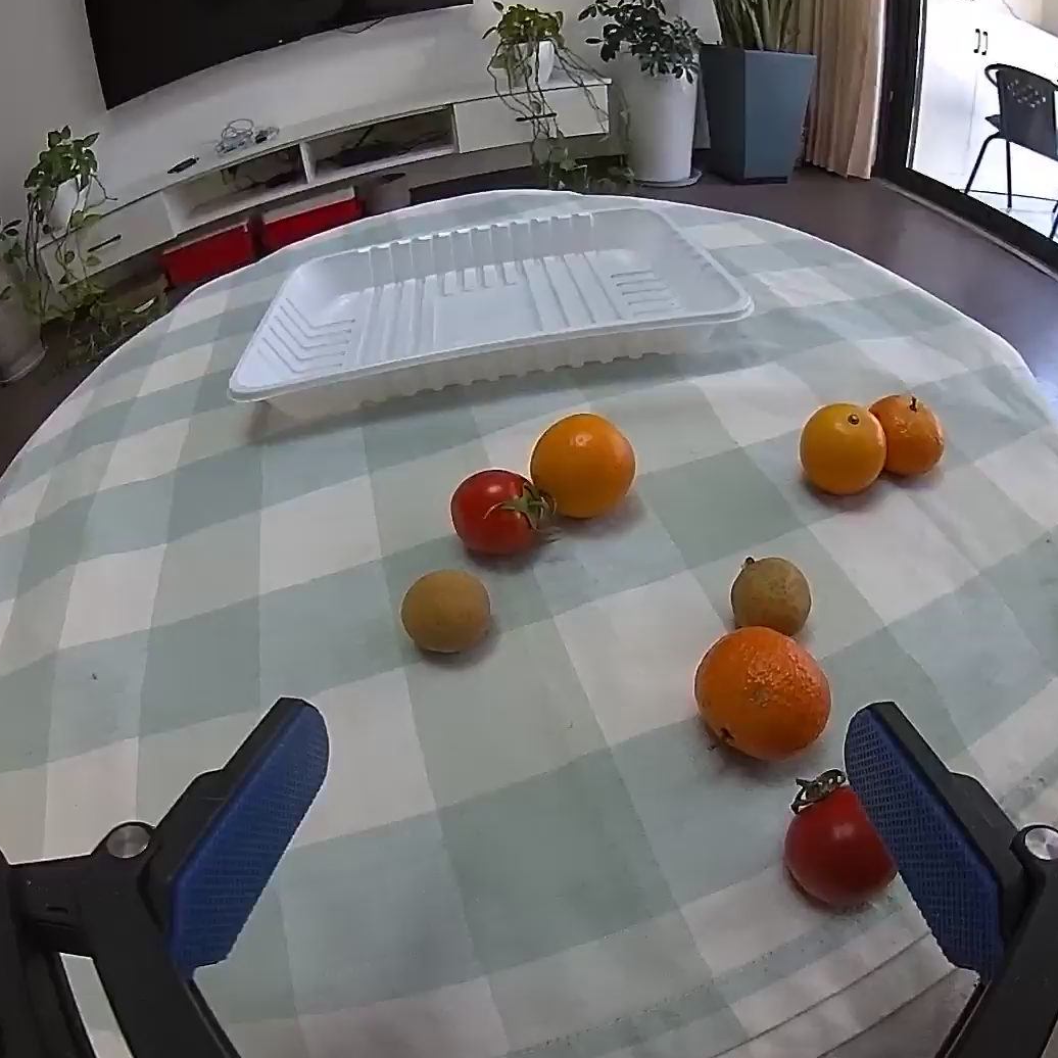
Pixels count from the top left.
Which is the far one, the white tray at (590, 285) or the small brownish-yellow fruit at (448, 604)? the white tray
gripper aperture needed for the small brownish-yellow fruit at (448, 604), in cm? about 3.2 centimetres
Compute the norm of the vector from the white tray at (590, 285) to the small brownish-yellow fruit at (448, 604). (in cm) about 29.3 centimetres
